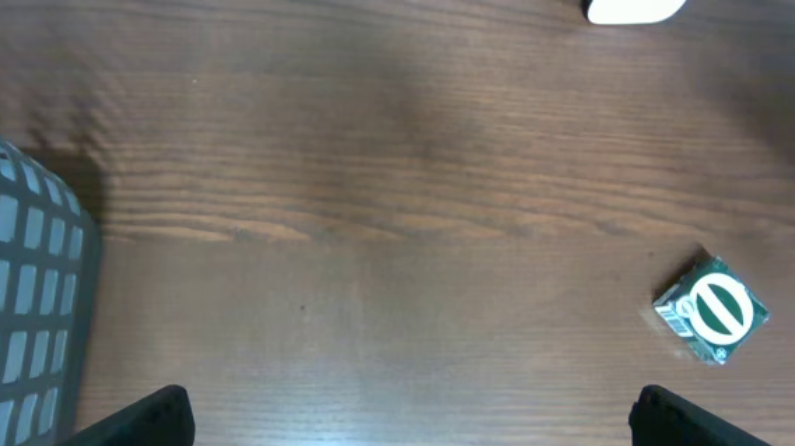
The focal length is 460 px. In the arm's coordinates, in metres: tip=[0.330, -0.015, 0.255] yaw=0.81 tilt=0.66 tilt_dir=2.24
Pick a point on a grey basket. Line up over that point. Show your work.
Grey basket: at (27, 229)
Where the gripper would land: (369, 361)
Offset right in the image ≈ -0.193 m
Offset up in the image ≈ 0.074 m
Image right, in the arm's axes = (cos(yaw), sin(yaw)) = (cos(0.81), sin(0.81)) = (0.689, 0.724)
Image up, in the arm's axes = (-sin(yaw), cos(yaw)) = (-0.724, 0.689)
Move = offset right × image right + offset up × image up = -0.193 × (0.689, 0.724) + 0.074 × (-0.724, 0.689) = (-0.187, -0.089) m
New position = tip + move = (0.330, -0.015) + (-0.187, -0.089) = (0.143, -0.104) m
Distance to move = √((-0.187)² + (-0.089)²) = 0.207 m
Lined up before moving (within 0.02 m)? 0.207 ≥ 0.02, so no
